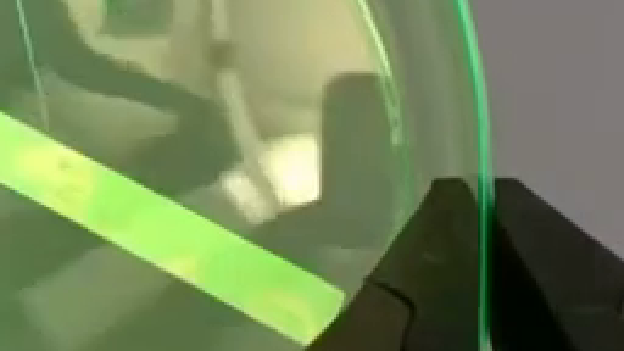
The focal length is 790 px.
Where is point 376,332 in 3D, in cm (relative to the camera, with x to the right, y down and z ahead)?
(0.5, 1.3, 6.6)

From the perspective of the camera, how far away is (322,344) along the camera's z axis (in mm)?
66

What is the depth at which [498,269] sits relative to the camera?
86 mm

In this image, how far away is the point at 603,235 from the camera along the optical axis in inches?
7.12

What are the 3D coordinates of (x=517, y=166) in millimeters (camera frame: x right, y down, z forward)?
(48, -2, 180)

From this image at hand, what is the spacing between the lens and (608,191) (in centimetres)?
18.2

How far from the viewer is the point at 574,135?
7.16 inches

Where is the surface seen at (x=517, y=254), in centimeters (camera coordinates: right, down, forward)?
(2.1, 0.8, 8.1)

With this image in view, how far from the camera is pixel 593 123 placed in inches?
7.19

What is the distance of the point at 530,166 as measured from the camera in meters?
0.180

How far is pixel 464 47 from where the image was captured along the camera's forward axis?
180 mm

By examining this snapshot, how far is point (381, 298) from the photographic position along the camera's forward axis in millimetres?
73
